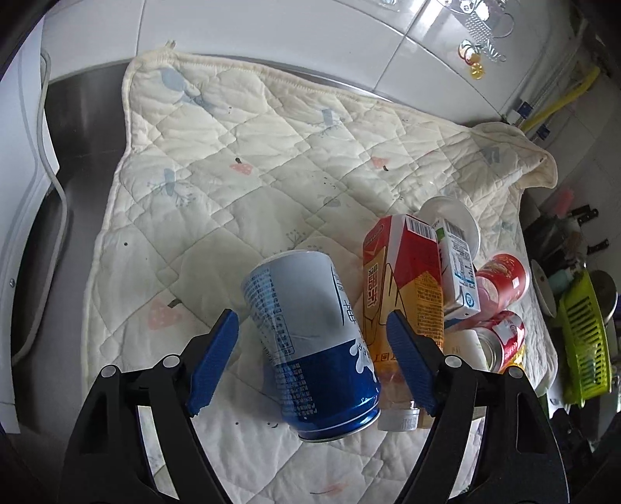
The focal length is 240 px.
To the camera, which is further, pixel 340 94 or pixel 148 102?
pixel 340 94

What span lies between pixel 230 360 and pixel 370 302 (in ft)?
0.38

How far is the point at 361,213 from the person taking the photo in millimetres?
287

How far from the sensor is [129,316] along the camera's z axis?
0.430 ft

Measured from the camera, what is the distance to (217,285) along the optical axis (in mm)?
175

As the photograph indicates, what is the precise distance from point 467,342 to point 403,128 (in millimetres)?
313

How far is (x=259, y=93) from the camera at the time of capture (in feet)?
0.73

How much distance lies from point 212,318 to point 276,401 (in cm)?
7.6

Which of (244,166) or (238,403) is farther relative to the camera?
(244,166)

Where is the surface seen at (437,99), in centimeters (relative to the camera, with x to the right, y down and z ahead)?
(21.8, -26.4, 31.4)

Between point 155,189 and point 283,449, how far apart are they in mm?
254

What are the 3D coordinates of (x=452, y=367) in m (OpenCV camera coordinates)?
(0.048, 0.041, 0.065)

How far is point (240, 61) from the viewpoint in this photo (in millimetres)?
184

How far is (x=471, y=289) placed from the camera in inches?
7.47

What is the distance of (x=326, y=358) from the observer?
0.11 metres

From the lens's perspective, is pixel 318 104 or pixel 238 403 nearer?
pixel 238 403

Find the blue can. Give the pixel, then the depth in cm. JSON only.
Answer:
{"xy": [311, 341], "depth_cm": 11.5}

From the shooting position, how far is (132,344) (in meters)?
0.12
